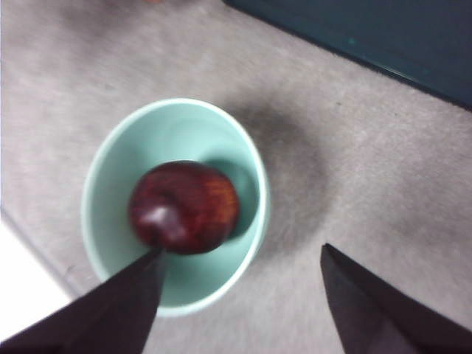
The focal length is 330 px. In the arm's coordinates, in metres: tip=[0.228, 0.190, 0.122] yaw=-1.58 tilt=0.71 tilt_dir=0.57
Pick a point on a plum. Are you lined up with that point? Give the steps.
Plum: pixel (184, 207)
Where the gripper would land if lowered vertically: (306, 252)
Offset right in the image: about -0.053 m
Offset up in the image: about 0.024 m
Image right, in the arm's axes = (cos(yaw), sin(yaw)) = (cos(-1.58), sin(-1.58)) = (-0.009, -1.000)
Image up, in the arm's axes = (-sin(yaw), cos(yaw)) = (1.000, -0.009)
Move = offset right * image right + offset up * image up = -0.053 * (-0.009, -1.000) + 0.024 * (1.000, -0.009) = (0.024, 0.053) m
Goal = tip + move = (0.228, 0.190) + (0.024, 0.053) = (0.252, 0.243) m
Distance to move = sqrt(0.024^2 + 0.053^2) = 0.058 m
Lined up (within 0.02 m)? 0.058 >= 0.02, so no
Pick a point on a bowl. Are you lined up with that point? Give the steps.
Bowl: pixel (110, 192)
Where the gripper would land if lowered vertically: (306, 252)
Offset right in the image: about -0.109 m
Offset up in the image: about 0.035 m
Image right, in the arm's axes = (cos(yaw), sin(yaw)) = (cos(-1.58), sin(-1.58)) = (-0.009, -1.000)
Image up, in the arm's axes = (-sin(yaw), cos(yaw)) = (1.000, -0.009)
Move = offset right * image right + offset up * image up = -0.109 * (-0.009, -1.000) + 0.035 * (1.000, -0.009) = (0.036, 0.109) m
Goal = tip + move = (0.228, 0.190) + (0.036, 0.109) = (0.264, 0.299) m
Distance to move = sqrt(0.036^2 + 0.109^2) = 0.115 m
Lined up (within 0.02 m)? 0.115 >= 0.02, so no
